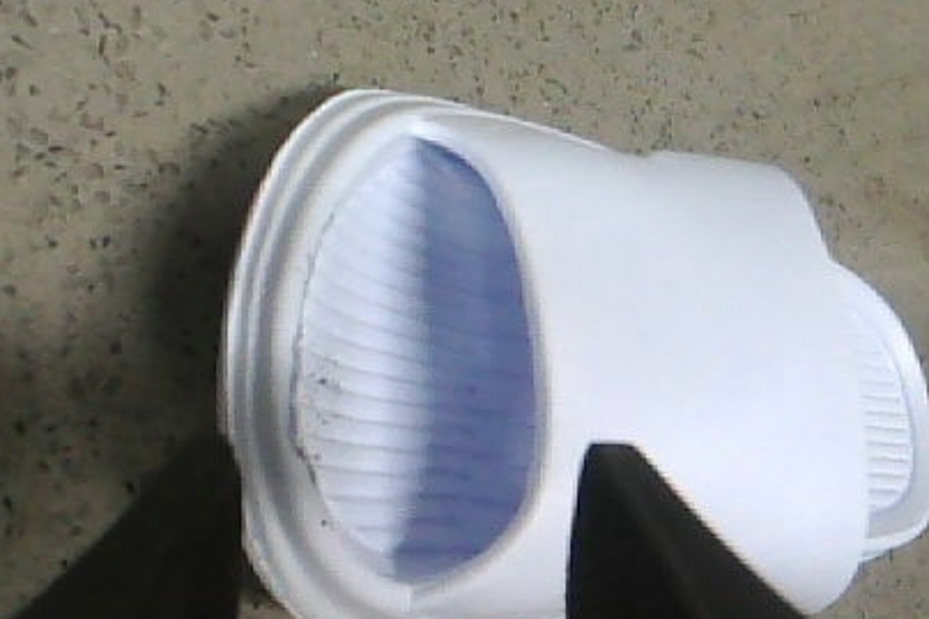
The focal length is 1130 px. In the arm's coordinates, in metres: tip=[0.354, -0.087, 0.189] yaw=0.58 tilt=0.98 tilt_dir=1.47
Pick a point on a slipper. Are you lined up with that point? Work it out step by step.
Slipper: at (474, 295)
Where the gripper would land, going straight down: (57, 538)
Gap right in the image ≈ 0.060 m
Gap up in the image ≈ 0.043 m
Image right, in the arm's axes = (cos(yaw), sin(yaw)) = (cos(0.58), sin(0.58)) = (0.836, 0.548)
Image up, in the arm's axes = (-sin(yaw), cos(yaw)) = (-0.548, 0.836)
Move = gap right * image right + gap up * image up = 0.060 * (0.836, 0.548) + 0.043 * (-0.548, 0.836) = (0.027, 0.069) m
Target = tip + move = (0.354, -0.087) + (0.027, 0.069) = (0.381, -0.018) m
Distance to move = sqrt(0.027^2 + 0.069^2) = 0.074 m
Lined up (within 0.02 m)? 0.074 >= 0.02, so no
